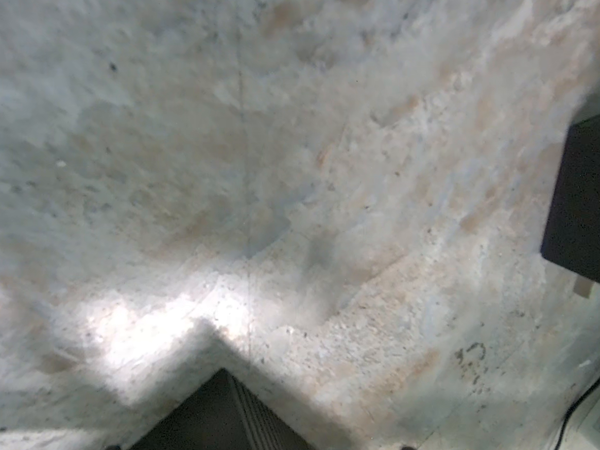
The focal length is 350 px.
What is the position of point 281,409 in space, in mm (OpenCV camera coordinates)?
(-7, 62, 118)

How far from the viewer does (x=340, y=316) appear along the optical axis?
0.378 feet

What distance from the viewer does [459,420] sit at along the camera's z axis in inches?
7.03

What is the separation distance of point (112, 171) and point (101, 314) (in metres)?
0.033

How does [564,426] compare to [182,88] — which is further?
[564,426]

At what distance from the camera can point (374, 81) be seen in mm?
92

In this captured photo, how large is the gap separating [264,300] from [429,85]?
70 millimetres

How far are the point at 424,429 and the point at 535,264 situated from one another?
86 millimetres

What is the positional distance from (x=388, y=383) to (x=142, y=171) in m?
0.120

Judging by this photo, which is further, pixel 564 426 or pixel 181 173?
pixel 564 426

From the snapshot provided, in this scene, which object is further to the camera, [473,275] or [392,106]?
[473,275]

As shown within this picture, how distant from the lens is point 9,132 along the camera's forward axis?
0.061m

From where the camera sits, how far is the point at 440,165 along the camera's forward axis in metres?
0.111

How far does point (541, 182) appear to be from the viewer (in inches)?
5.32

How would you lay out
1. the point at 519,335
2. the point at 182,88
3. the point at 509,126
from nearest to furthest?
the point at 182,88 → the point at 509,126 → the point at 519,335

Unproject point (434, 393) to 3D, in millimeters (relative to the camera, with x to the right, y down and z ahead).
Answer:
(60, 72, 158)

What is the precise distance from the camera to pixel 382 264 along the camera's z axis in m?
0.115

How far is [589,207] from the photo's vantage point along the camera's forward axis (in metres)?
0.130

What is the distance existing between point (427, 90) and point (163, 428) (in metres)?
0.116

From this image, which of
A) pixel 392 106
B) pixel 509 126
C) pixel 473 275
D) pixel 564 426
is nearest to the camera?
pixel 392 106

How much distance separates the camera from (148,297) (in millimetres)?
83

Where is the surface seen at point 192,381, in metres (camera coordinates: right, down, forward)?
(-0.032, 0.044, 0.098)

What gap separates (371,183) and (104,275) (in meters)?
0.073
